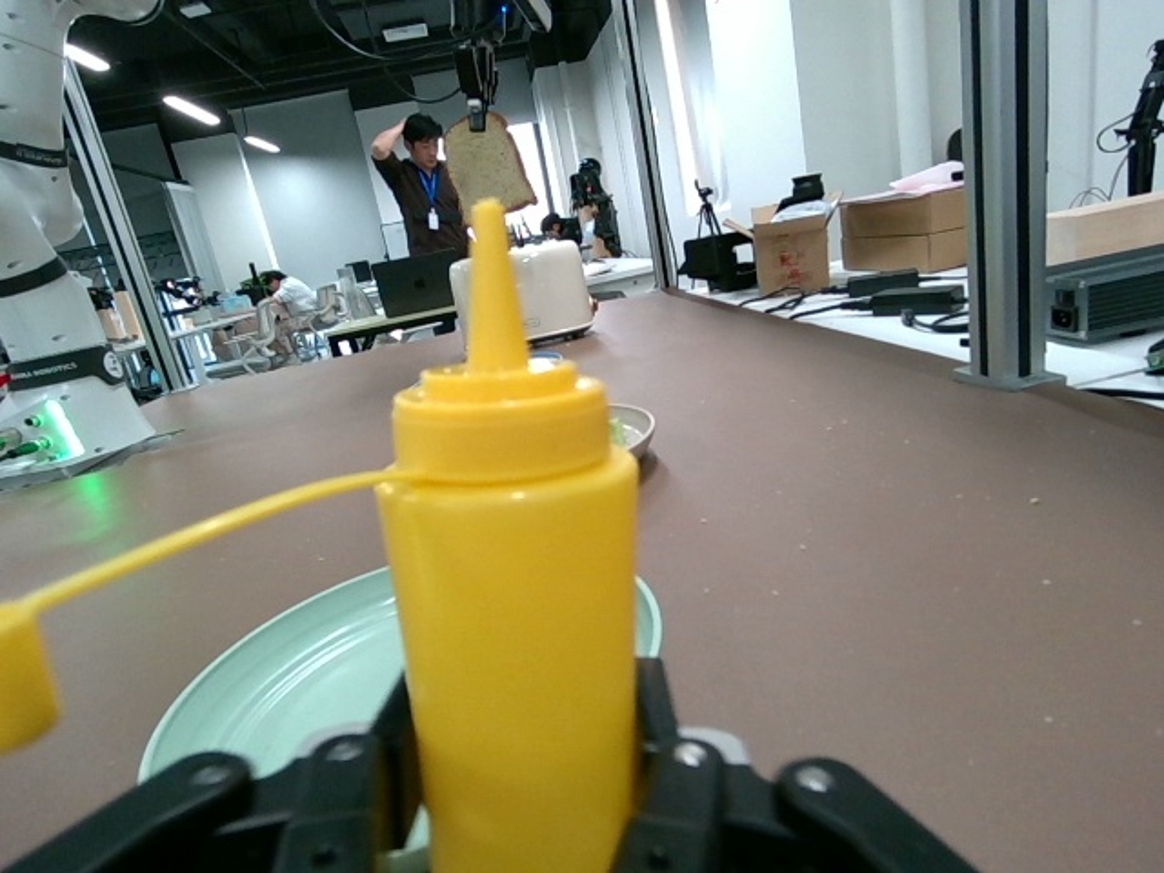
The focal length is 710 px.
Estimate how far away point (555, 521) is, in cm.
10.5
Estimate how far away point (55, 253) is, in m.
0.885
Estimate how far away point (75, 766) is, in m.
0.298
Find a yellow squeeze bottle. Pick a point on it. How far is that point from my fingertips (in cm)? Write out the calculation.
Where the fingertips would meet: pixel (540, 695), depth ≈ 16.4 cm
Yellow squeeze bottle: pixel (506, 513), depth ≈ 10.3 cm
Ahead = object depth - fingertip depth = 10.3 - 16.4 = -6.1 cm
Right of the fingertips ≈ -0.1 cm
Down from the fingertips ≈ -4.9 cm
Distance = sqrt(ahead^2 + right^2 + down^2) = sqrt((-6.1)^2 + (-0.1)^2 + (-4.9)^2) = 7.8 cm
